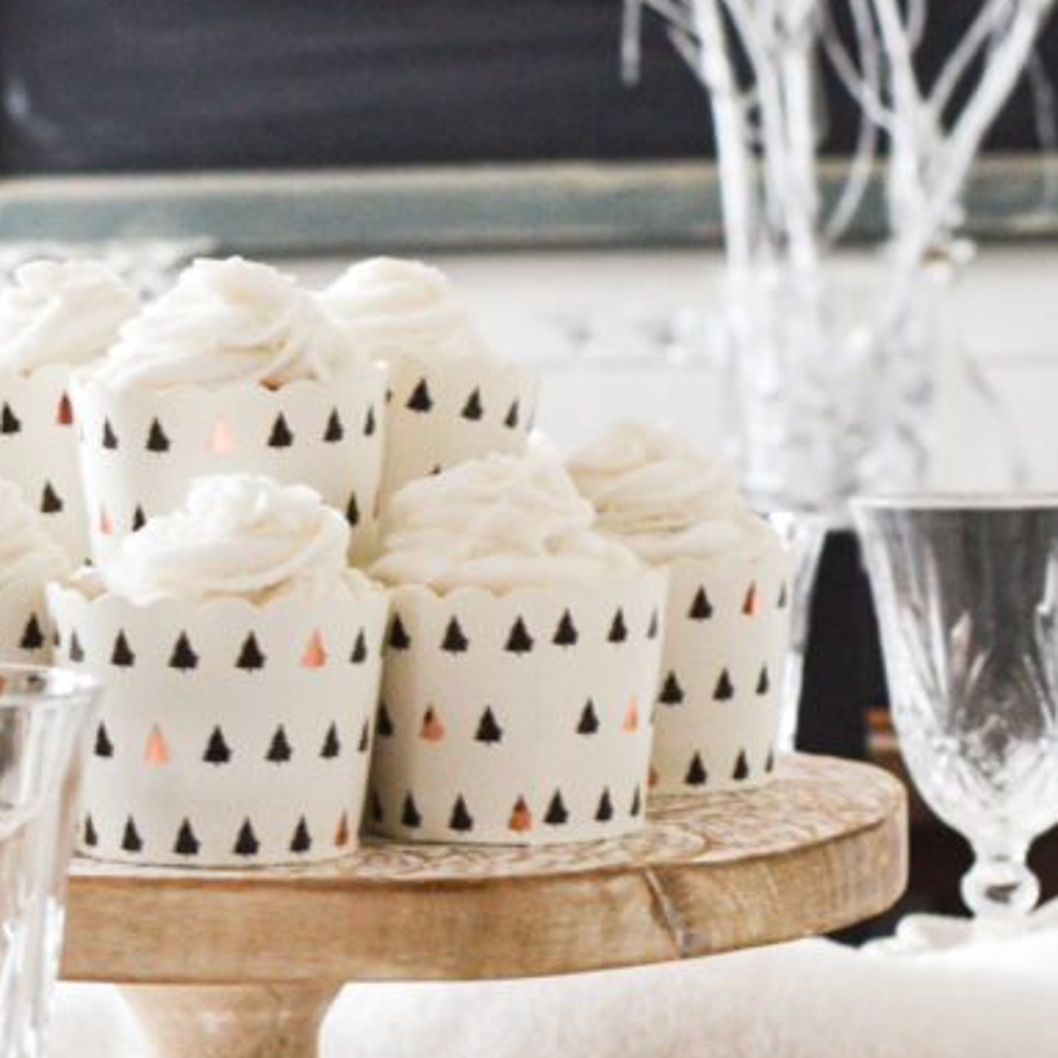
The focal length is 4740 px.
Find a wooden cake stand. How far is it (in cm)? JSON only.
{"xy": [450, 920], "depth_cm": 113.0}
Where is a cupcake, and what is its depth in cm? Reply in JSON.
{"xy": [510, 660], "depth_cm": 119.1}
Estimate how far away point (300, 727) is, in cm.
116.3
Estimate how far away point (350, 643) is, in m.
1.18
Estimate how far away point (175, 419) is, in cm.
123.0
